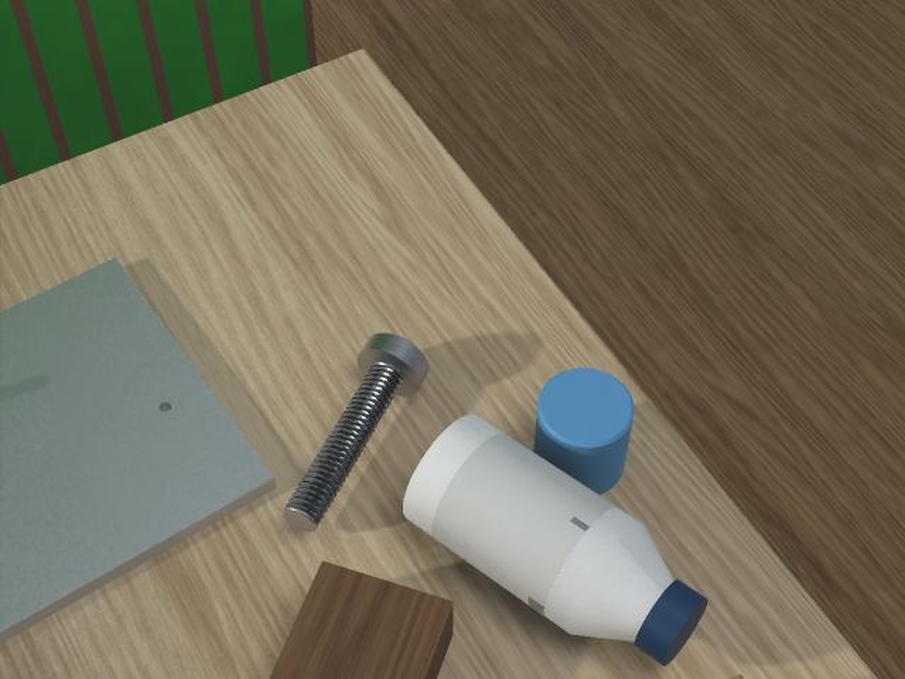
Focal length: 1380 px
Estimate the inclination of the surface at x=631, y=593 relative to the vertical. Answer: 54 degrees
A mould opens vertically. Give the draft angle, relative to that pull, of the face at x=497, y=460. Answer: 82 degrees
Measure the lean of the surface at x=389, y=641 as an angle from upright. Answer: 90 degrees
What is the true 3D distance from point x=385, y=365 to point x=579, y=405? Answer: 89 mm
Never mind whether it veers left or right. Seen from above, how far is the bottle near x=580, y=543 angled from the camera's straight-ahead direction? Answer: 51 degrees
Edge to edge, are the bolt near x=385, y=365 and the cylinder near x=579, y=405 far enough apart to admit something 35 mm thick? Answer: Yes
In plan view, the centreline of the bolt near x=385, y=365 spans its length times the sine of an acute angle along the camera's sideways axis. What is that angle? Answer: 25 degrees
